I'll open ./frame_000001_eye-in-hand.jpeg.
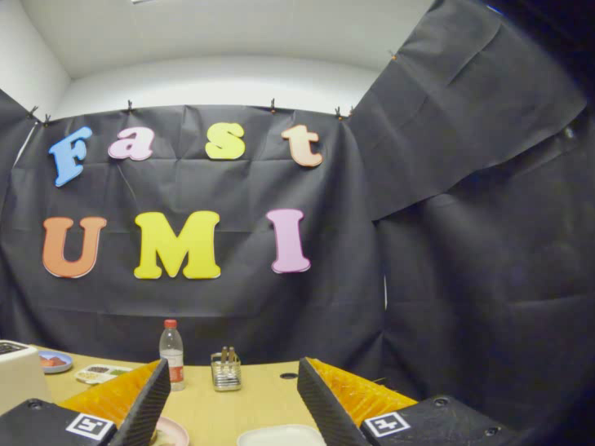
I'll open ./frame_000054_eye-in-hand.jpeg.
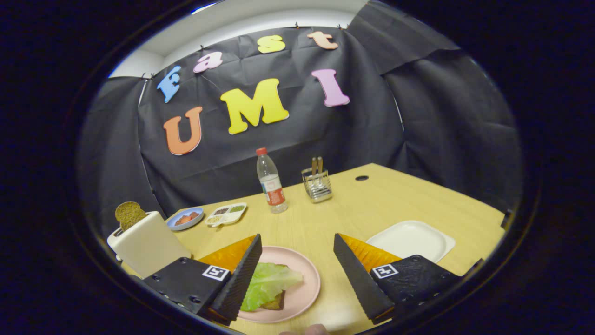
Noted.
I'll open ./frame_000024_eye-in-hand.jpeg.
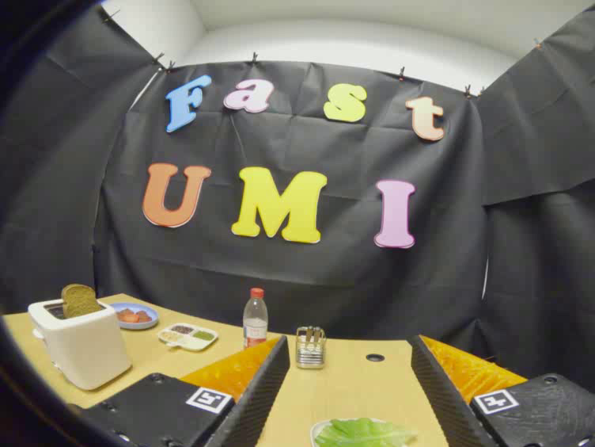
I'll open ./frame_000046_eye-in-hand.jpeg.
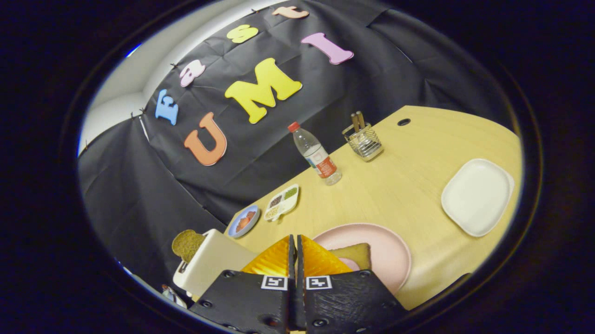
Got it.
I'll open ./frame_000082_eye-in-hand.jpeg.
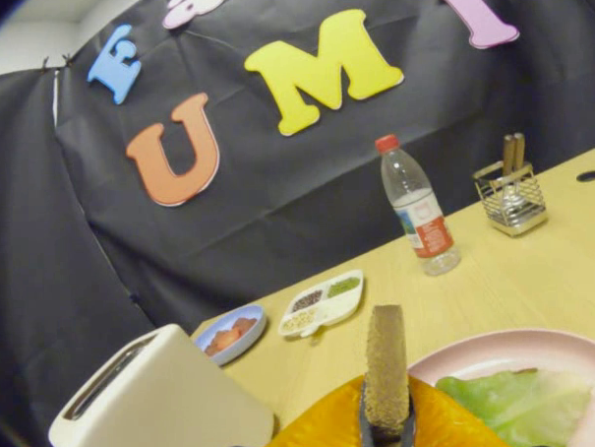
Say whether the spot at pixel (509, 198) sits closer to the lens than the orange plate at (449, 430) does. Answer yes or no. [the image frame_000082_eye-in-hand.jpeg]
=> No
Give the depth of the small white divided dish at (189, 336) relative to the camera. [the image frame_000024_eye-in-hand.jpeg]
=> Estimated at 639 millimetres.
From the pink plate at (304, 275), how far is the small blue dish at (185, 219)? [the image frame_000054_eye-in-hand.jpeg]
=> Estimated: 578 millimetres.
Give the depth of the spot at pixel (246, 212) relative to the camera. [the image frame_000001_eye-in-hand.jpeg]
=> It's 1114 millimetres away.
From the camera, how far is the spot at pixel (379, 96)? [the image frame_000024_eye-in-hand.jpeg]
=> Its depth is about 1039 millimetres.
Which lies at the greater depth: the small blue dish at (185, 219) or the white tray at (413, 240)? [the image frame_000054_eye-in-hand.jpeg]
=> That's the small blue dish.
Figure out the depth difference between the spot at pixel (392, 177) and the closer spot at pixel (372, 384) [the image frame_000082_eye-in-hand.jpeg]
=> The spot at pixel (392, 177) sits 304 millimetres further back.
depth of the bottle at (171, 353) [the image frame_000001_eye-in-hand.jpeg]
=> About 513 millimetres.
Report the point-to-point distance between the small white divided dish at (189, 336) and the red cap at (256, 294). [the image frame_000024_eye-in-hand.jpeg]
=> Approximately 302 millimetres.
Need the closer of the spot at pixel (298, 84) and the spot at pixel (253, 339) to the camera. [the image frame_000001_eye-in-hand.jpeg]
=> The spot at pixel (253, 339) is closer to the camera.
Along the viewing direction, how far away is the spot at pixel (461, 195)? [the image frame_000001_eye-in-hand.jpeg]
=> That's 755 millimetres.
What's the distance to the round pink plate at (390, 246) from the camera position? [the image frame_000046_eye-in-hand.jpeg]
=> Estimated at 161 millimetres.
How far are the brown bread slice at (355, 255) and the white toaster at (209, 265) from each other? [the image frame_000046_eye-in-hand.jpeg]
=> approx 261 millimetres
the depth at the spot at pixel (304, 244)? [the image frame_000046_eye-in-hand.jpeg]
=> Depth: 117 millimetres.
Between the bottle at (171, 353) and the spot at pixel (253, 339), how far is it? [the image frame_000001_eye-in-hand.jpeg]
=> It comes to 475 millimetres.
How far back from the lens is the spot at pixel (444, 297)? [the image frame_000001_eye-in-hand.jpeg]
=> The depth is 788 millimetres.
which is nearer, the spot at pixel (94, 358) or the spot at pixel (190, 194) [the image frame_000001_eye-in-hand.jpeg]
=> the spot at pixel (94, 358)
